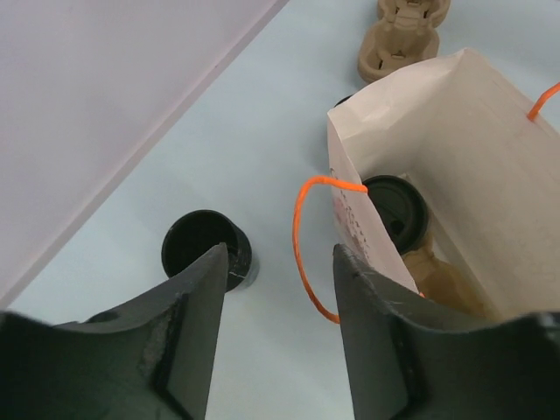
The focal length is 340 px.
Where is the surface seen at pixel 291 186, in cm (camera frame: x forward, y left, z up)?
(52.2, -1.3, 3.9)

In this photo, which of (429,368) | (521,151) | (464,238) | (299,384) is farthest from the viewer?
(299,384)

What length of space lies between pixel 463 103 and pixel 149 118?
1.610ft

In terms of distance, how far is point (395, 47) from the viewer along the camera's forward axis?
1.721 feet

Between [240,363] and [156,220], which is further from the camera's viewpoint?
[156,220]

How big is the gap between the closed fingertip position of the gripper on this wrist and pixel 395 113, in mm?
192

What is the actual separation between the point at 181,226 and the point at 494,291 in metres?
0.354

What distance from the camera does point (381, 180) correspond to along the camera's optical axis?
1.209ft

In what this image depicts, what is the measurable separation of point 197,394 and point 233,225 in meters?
0.281

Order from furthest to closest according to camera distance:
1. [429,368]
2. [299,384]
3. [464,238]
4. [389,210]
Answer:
[299,384] → [464,238] → [389,210] → [429,368]

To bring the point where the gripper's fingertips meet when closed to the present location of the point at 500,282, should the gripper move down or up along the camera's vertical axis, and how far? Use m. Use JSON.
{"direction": "down", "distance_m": 0.055}

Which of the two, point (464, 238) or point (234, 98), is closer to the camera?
point (464, 238)

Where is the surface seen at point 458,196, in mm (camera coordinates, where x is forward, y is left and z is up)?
(356, -183, 17)

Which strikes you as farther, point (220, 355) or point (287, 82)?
point (287, 82)

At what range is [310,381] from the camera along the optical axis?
1.425 feet

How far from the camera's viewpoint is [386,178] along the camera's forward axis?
36.7 cm

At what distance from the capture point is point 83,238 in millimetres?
562

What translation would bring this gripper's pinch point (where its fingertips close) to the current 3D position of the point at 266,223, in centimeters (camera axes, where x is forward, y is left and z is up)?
(36.2, 2.3, 0.1)

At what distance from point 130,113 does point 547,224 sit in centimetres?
55.7

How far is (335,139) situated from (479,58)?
114mm

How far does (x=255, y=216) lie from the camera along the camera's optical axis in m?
0.518

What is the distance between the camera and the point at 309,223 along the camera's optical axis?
1.638ft

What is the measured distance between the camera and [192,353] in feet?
0.294

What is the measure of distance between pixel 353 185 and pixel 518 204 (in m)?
0.157

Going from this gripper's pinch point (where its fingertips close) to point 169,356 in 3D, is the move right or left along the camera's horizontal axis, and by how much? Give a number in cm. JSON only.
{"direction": "left", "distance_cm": 2.2}

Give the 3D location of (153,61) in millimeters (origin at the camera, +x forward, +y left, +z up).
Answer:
(524, 200, 233)

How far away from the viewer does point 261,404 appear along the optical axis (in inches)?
17.18
